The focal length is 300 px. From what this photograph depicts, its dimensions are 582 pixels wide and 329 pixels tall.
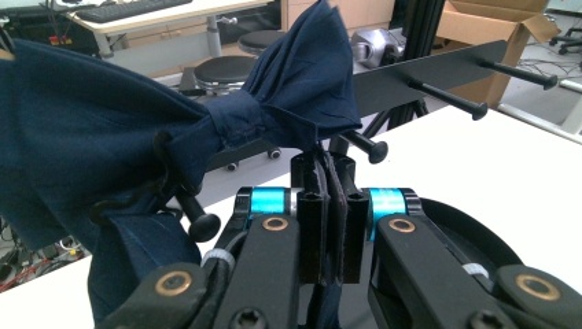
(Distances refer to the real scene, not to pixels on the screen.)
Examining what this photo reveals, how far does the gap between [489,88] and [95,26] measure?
191.0 centimetres

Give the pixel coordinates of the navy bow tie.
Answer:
(137, 129)

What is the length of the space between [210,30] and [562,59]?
3098 mm

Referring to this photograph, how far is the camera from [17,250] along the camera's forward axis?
99.8 centimetres

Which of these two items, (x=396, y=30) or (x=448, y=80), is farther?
(x=396, y=30)

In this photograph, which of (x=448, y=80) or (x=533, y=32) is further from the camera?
(x=533, y=32)

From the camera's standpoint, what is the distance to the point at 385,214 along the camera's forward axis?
0.084 metres

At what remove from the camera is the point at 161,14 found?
1119 mm

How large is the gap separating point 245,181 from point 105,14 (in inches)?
32.78

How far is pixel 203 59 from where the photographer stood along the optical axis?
1.718 meters

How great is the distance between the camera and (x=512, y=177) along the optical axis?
374mm

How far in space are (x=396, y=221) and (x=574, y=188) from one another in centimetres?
42.9

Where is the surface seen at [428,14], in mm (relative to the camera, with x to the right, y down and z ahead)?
(533, -571, 1128)

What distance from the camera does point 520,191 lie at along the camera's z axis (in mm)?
355

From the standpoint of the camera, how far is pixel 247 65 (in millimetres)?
1284

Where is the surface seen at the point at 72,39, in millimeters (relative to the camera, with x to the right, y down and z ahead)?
(-1493, -856, 2020)

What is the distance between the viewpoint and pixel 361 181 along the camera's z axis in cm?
36.6

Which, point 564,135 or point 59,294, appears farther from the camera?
point 564,135
